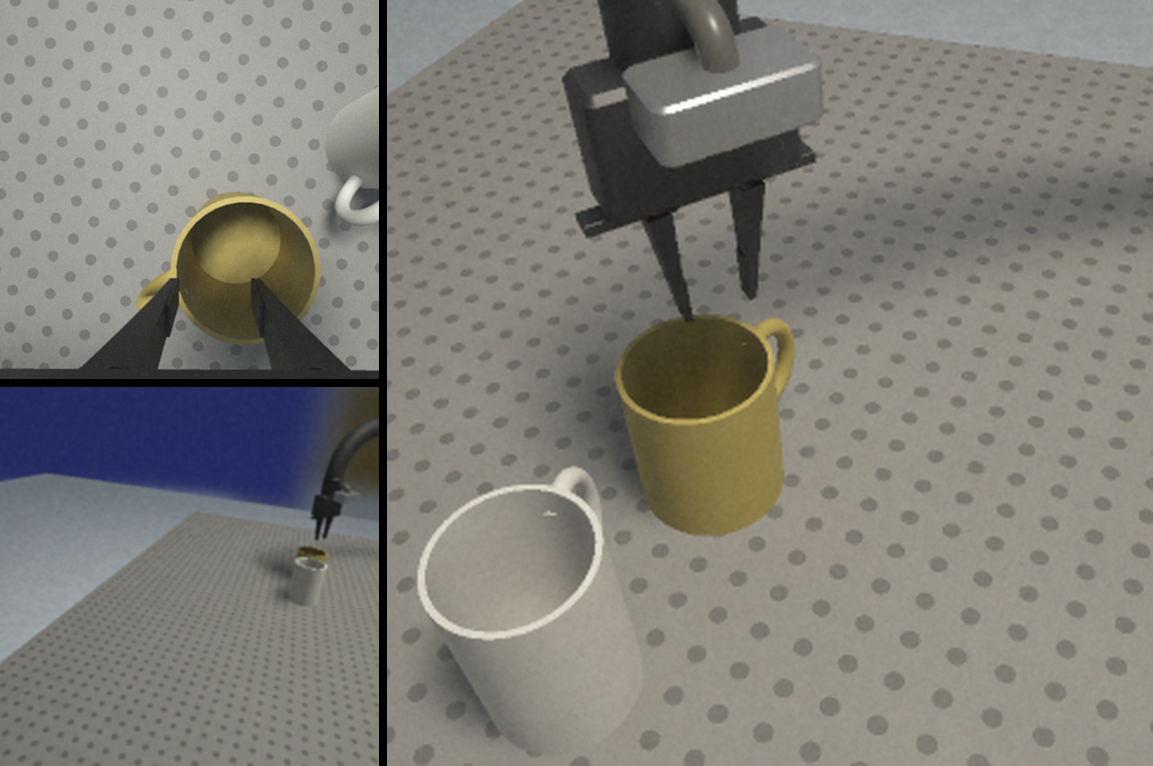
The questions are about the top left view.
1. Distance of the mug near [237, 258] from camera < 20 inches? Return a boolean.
true
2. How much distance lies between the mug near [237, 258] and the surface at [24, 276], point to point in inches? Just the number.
7.4
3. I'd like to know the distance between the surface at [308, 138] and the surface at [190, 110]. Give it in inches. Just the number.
4.1
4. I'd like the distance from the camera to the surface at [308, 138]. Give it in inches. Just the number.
9.2
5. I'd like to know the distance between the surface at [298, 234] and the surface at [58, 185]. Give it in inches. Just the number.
8.0
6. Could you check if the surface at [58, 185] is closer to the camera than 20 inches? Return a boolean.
true
